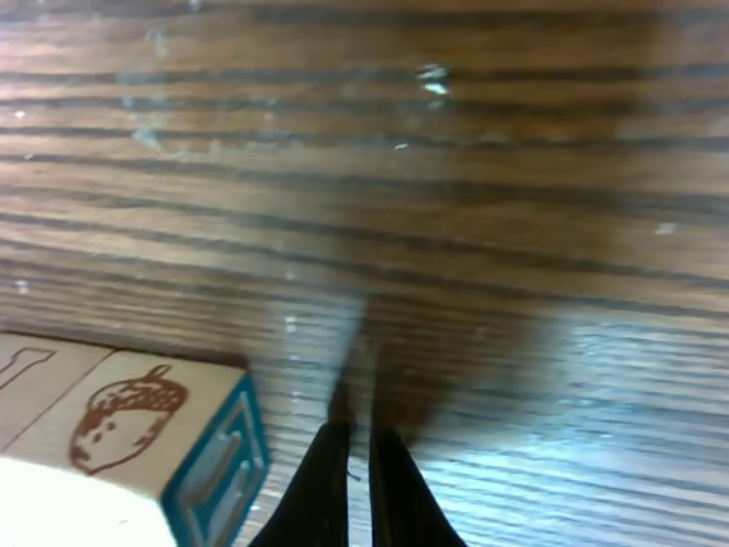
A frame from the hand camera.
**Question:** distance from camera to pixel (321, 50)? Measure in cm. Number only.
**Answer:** 6.4

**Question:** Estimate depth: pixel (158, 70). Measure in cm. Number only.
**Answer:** 7.1

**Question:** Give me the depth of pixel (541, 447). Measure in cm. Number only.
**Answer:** 8.6

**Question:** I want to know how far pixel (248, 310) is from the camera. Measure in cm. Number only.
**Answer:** 8.9

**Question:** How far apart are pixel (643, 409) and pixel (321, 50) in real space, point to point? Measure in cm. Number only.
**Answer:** 7.2

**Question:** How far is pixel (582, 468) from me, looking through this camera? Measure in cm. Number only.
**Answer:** 8.6

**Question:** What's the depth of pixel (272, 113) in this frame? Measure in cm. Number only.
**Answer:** 7.0

